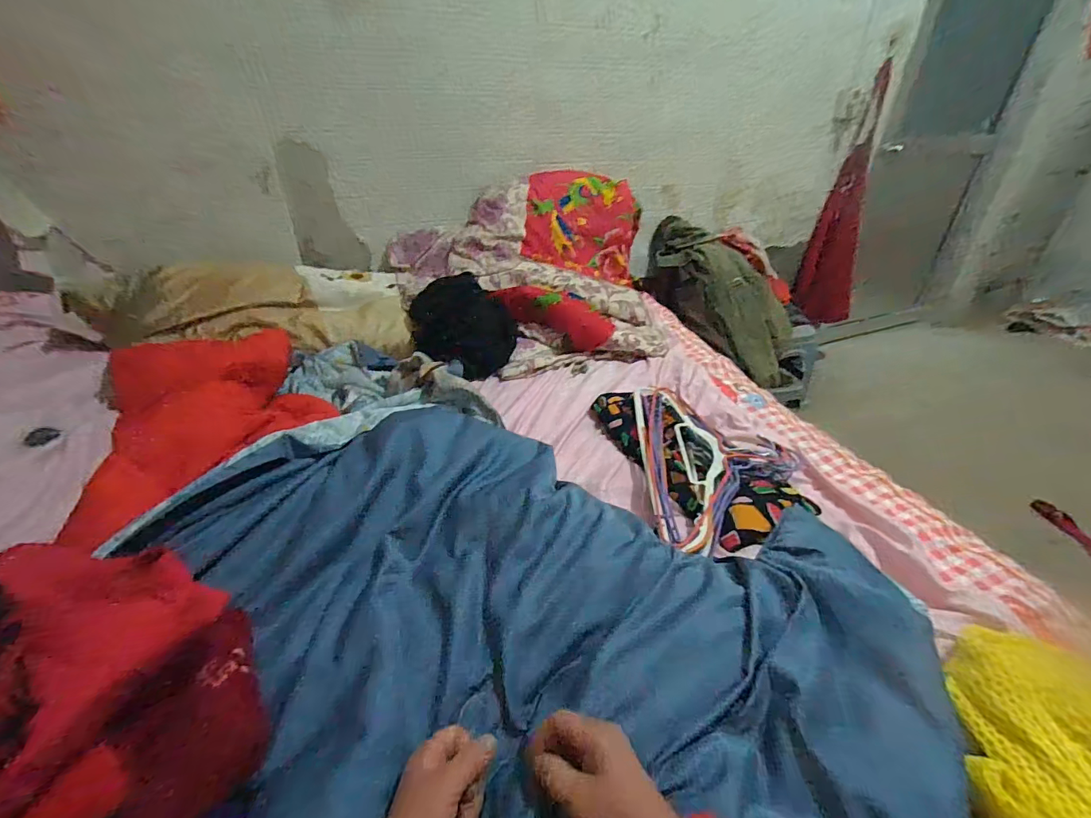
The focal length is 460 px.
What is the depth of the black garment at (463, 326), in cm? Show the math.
Edge pixels: (421, 290), (499, 372)
Actual size ≈ 26.9 cm
Size in pixels = sqrt((499 - 421)^2 + (372 - 290)^2) = 113 px
Distance = focal length * actual size / size in pixels = 460 * 26.9 / 113 = 109.5 cm
